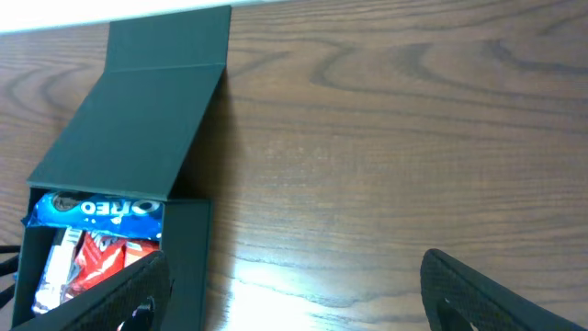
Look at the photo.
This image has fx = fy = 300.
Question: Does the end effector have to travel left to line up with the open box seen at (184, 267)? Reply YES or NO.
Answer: YES

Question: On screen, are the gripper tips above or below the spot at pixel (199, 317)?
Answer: above

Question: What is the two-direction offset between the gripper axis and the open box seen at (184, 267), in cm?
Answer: left 11.3, down 15.7

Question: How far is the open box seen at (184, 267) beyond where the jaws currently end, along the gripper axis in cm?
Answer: 16.6

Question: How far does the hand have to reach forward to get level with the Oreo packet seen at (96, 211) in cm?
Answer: 19.6

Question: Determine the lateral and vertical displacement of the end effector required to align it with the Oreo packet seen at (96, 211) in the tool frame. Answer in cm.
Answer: left 21.1, down 10.7

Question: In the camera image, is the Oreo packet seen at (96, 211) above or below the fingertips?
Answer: above

